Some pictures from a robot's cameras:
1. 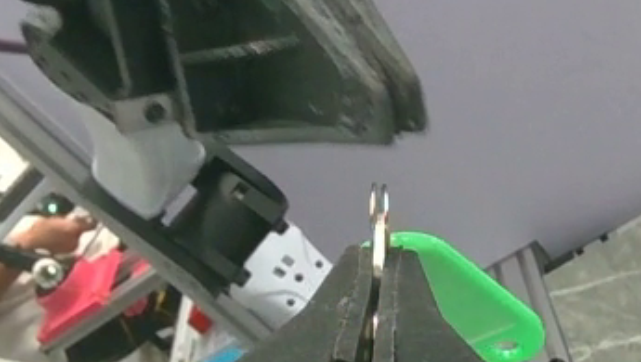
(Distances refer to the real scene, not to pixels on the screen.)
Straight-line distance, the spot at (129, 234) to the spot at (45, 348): 101.6 cm.
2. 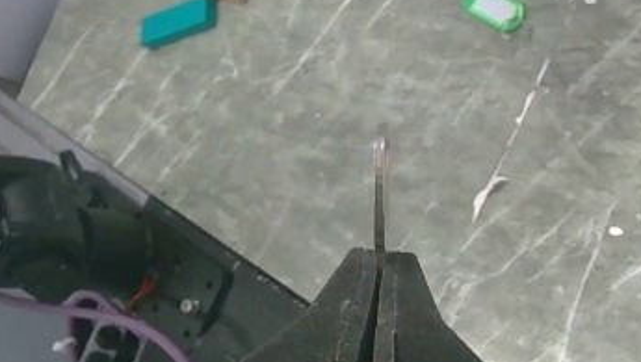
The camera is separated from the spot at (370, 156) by 55.4 cm.
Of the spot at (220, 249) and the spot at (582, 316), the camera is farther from the spot at (220, 249).
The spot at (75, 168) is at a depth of 72.4 cm.
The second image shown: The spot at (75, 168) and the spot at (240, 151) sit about 17.9 cm from each other.
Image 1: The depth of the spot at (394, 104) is 17.2 cm.
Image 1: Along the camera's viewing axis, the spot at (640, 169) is 81.6 cm out.
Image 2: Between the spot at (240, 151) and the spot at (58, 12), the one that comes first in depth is the spot at (240, 151).
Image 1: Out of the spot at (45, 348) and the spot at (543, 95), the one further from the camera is the spot at (45, 348).
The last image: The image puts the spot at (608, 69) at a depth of 46.1 cm.
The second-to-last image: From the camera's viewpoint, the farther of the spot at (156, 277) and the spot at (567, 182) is the spot at (156, 277).
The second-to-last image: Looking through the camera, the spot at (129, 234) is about 59.8 cm away.
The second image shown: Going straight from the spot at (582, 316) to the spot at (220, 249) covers 28.5 cm.
